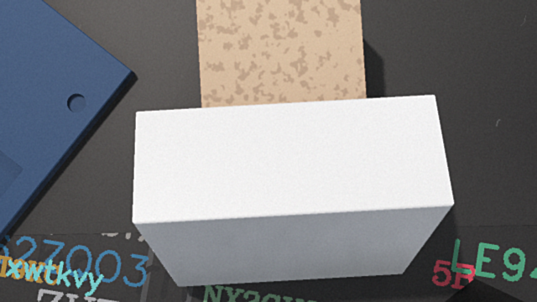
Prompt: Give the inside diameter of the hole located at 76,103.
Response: ~1 cm.

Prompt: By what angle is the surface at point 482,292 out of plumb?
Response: ~0°.

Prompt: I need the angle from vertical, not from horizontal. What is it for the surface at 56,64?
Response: ~90°.

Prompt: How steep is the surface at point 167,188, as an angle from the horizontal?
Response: ~21°.

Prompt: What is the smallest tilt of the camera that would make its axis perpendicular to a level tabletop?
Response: ~3°.

